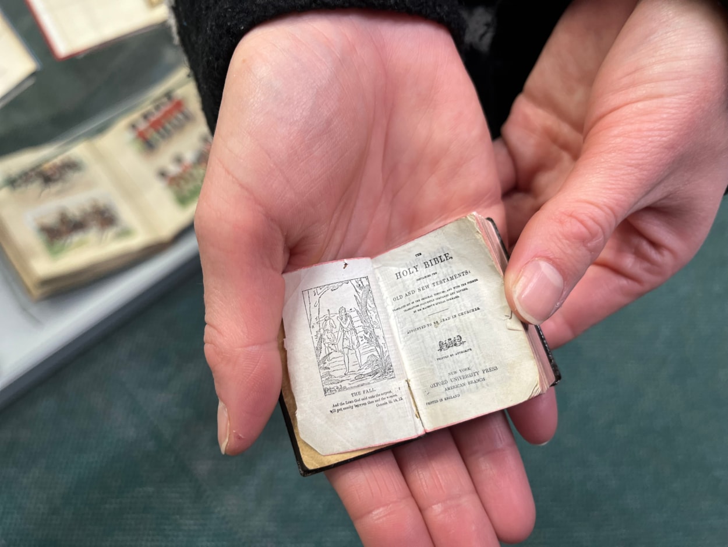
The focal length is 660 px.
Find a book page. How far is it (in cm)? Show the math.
Pixel: (456, 326)
Edges: (424, 235), (485, 412)
Size in the image = √((485 − 424)² + (412 − 235)²) = 187 px
Actual size ≈ 4.5 cm
Depth = focal length × actual size / size in the image = 660 × 4.5 / 187 = 15.9 cm
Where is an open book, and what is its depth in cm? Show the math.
Pixel: (404, 344)
Edges: (284, 396), (504, 300)
Size in the image = √((504 − 284)² + (396 − 300)²) = 240 px
Actual size ≈ 5.9 cm
Depth = focal length × actual size / size in the image = 660 × 5.9 / 240 = 16.2 cm
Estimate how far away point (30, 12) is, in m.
0.245
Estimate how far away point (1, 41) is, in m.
0.243
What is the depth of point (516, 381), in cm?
15.5
